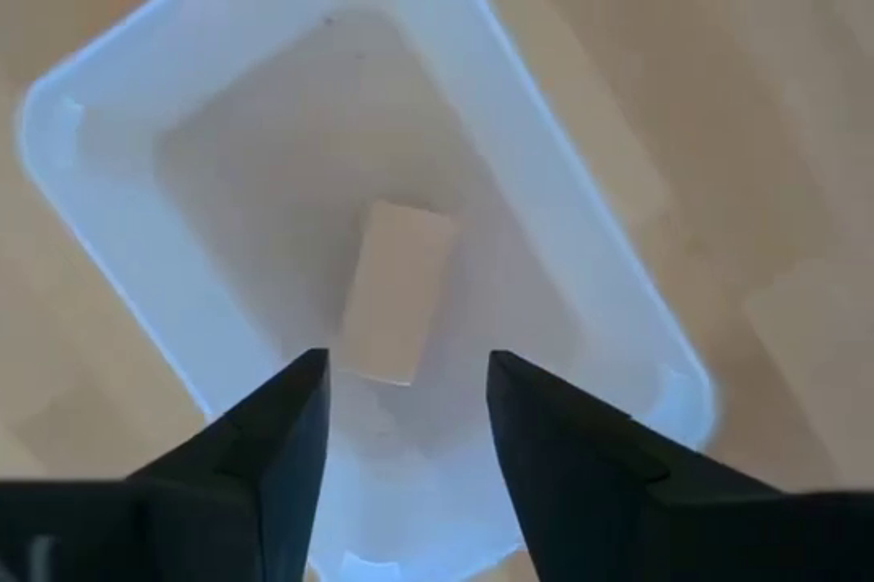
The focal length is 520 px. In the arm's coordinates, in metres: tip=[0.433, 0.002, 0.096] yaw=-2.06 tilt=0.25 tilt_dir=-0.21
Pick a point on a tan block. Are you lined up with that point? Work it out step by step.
Tan block: at (395, 291)
Going straight down, the gripper lands at: (408, 314)
Error right in the image ≈ -0.005 m
Error up in the image ≈ 0.009 m
Image right, in the arm's axes = (cos(yaw), sin(yaw)) = (cos(-2.06), sin(-2.06)) = (-0.470, -0.883)
Image up, in the arm's axes = (-sin(yaw), cos(yaw)) = (0.883, -0.470)
Move = error right * image right + error up * image up = -0.005 * (-0.470, -0.883) + 0.009 * (0.883, -0.470) = (0.010, 0.000) m
New position = tip + move = (0.433, 0.002) + (0.010, 0.000) = (0.443, 0.002) m
Length of the move = sqrt(0.010^2 + 0.000^2) = 0.010 m
Lined up (within 0.02 m)? 0.010 < 0.02, so yes
